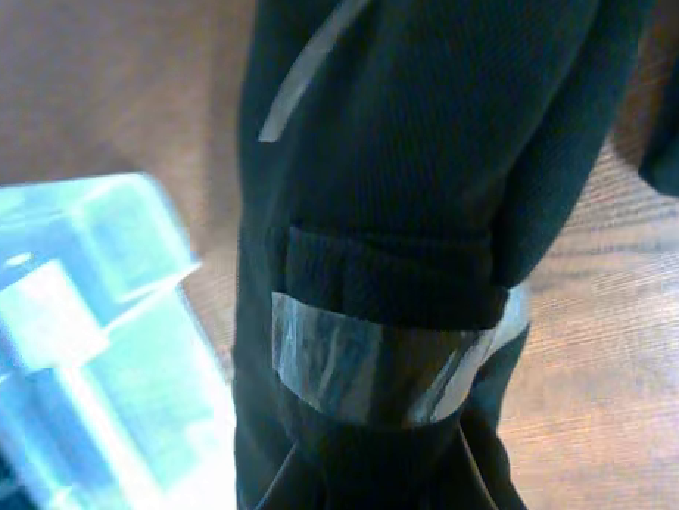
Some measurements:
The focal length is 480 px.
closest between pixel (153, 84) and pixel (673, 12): pixel (673, 12)
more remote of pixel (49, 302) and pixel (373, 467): pixel (49, 302)
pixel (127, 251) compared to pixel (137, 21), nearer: pixel (137, 21)
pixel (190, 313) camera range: 12.3 inches
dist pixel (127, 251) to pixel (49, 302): 4.2 inches
